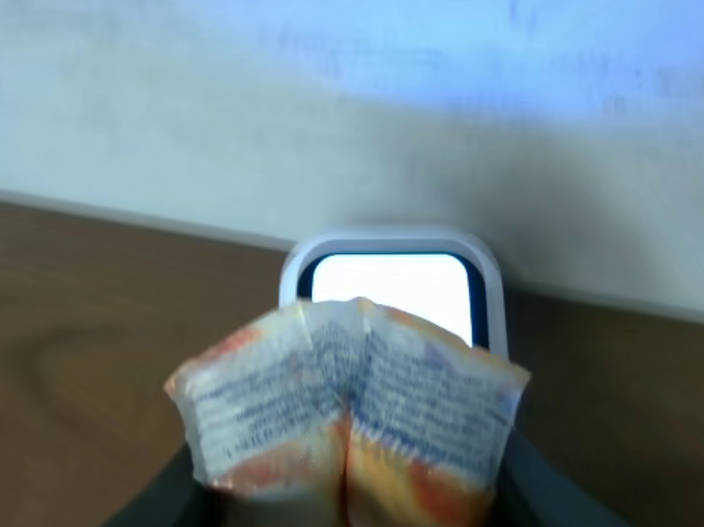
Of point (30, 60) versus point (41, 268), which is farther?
point (41, 268)

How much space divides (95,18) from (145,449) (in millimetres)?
199

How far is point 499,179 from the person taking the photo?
0.214 metres

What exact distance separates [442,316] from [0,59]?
0.749 feet

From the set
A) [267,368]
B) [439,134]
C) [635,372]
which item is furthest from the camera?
[635,372]

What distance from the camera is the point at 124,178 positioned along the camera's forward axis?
0.893 ft

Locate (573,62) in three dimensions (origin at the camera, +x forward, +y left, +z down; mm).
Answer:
(166, -75, -68)

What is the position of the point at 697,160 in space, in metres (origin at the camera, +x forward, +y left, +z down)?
(0.184, -0.129, -0.039)

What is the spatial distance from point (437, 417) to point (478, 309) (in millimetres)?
131

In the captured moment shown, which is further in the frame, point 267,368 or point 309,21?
point 309,21

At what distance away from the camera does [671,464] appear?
235mm

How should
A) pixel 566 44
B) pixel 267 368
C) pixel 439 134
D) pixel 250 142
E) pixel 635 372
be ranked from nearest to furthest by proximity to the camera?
pixel 267 368 < pixel 566 44 < pixel 439 134 < pixel 250 142 < pixel 635 372

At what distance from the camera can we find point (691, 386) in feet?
0.837

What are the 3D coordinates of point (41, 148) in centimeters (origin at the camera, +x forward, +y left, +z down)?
(26.7, 17.4, -6.4)

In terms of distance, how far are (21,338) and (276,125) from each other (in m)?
0.204

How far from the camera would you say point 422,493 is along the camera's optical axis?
0.063 m

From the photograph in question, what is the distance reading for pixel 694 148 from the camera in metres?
0.180

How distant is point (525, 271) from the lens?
264 mm

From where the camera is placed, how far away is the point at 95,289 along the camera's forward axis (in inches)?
11.76

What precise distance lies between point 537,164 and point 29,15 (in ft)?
0.713

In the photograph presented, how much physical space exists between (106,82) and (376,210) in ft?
0.448

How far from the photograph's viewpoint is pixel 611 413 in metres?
0.249

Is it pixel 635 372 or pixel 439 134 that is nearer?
pixel 439 134
